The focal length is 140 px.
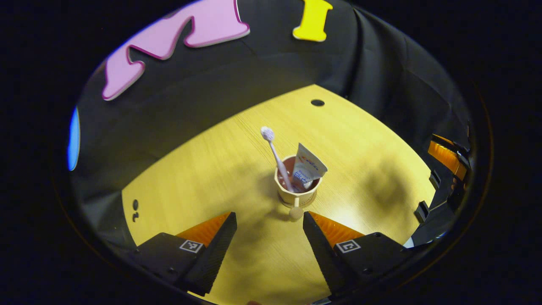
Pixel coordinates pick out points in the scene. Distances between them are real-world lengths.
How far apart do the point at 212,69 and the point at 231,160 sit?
28.1 centimetres

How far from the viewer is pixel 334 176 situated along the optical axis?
0.987 feet

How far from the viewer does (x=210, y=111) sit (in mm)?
359

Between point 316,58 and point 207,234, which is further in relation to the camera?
point 316,58

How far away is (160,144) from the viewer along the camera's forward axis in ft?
1.07

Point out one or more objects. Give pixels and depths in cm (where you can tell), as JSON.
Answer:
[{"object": "white toothbrush", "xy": [275, 155]}, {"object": "wooden desktop", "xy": [203, 178], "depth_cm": 34.4}, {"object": "white toothpaste tube", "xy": [308, 168]}, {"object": "beige cup", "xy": [294, 197]}]

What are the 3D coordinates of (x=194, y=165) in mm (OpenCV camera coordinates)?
(-235, 33, 372)

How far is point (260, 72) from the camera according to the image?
0.33m

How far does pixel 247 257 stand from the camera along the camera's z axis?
0.21 meters

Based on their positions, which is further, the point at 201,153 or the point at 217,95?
the point at 201,153

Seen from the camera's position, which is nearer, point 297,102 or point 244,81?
point 244,81

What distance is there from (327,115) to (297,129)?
13.6 cm

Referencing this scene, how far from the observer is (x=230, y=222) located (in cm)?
12.1

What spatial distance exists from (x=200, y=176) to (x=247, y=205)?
17.1cm

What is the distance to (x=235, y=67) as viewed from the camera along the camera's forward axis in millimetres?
270

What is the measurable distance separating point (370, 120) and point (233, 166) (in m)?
0.52

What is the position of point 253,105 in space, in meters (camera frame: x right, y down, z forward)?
(-0.064, -0.213, 0.463)

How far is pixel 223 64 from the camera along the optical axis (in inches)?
9.59
